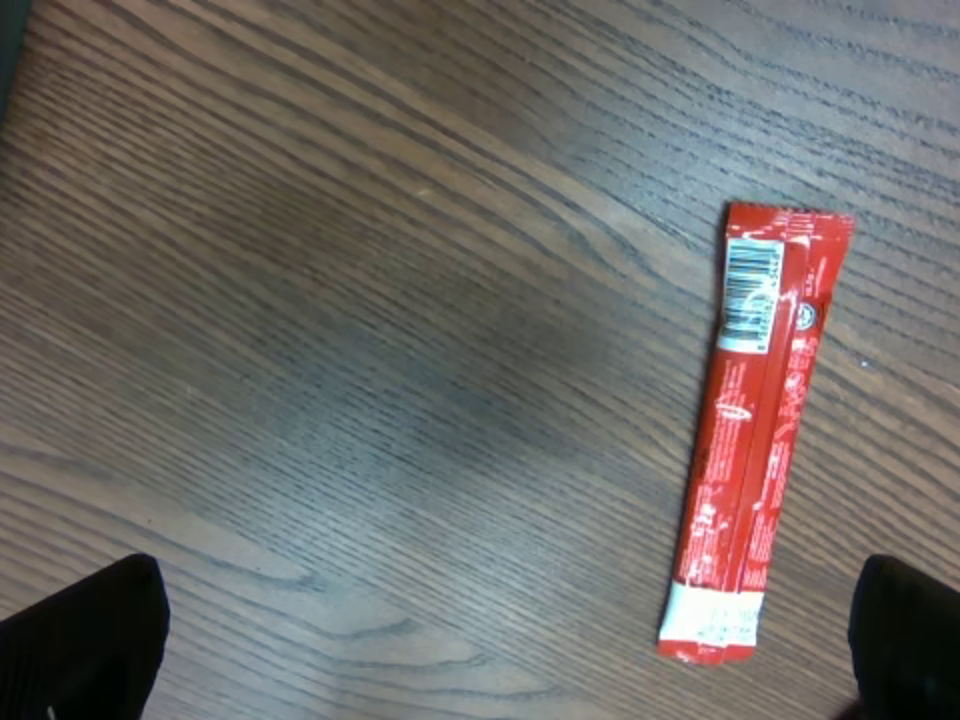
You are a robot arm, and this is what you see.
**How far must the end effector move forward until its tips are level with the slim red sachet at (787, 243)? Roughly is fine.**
4 inches

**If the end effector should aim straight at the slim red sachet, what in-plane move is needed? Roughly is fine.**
Right by 3 inches and up by 1 inch

